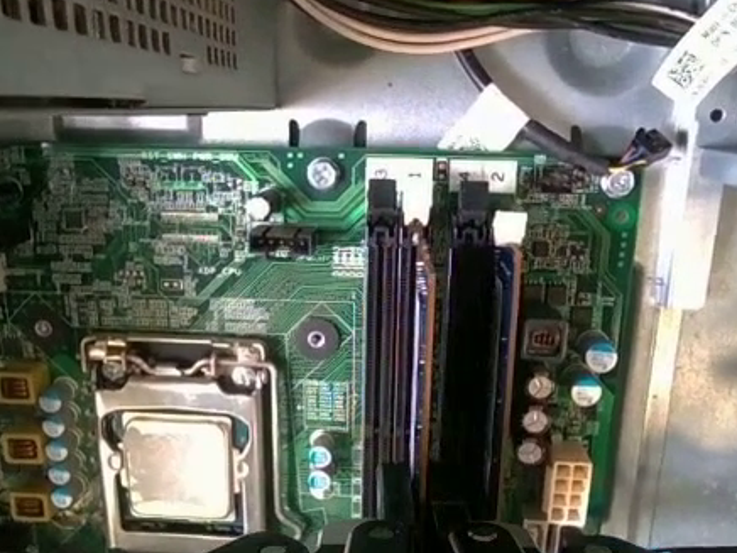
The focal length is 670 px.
(1) Is the square metal processor socket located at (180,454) neither left of the centre nor in the exact middle of the photo?
Solution: no
(2) Where should a robot be, right or left of the square metal processor socket, to push it away from the side edge of the picture it's nearest?
Solution: left
(3) To centre the green motherboard located at (5,279), which direction would be counterproductive to pan, right or left?
Solution: right
